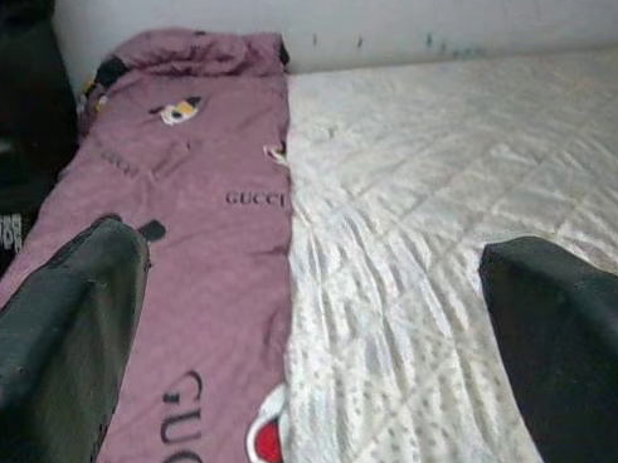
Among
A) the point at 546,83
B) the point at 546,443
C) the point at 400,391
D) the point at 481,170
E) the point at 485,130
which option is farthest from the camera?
the point at 546,83

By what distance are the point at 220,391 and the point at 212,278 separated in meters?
0.191

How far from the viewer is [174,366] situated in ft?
1.851

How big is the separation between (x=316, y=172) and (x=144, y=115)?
44.9 centimetres

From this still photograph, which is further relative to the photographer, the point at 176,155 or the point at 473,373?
the point at 176,155

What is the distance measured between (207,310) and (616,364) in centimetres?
59.8

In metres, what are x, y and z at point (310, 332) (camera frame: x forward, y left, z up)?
(0.626, -0.001, -0.123)

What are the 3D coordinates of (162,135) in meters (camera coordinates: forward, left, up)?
(1.035, 0.300, 0.198)

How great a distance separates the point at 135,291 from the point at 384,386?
0.505 m

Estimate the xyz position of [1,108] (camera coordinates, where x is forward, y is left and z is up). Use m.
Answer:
(1.022, 0.640, 0.256)

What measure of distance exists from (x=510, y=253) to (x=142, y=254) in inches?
2.71

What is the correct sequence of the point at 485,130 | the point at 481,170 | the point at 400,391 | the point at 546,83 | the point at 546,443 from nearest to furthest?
the point at 546,443, the point at 400,391, the point at 481,170, the point at 485,130, the point at 546,83

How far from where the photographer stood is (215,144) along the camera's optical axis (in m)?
0.992

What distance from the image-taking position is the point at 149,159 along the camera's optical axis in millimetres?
956

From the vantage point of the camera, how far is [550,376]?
8.3 cm

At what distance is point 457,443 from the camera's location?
0.505 m

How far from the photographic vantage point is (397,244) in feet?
2.493

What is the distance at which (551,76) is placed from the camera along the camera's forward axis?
1279mm

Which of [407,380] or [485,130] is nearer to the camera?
[407,380]

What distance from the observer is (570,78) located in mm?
1266

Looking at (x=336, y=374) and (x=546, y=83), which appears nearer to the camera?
(x=336, y=374)

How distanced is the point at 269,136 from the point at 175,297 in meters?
0.454

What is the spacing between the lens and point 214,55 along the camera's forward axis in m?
1.264
